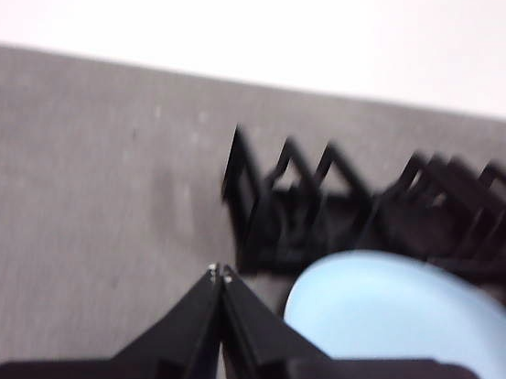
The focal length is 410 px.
How distant is the light blue plate seen at (358, 304) from the gripper fingertips?
A: 25 centimeters B: 52 centimeters
A
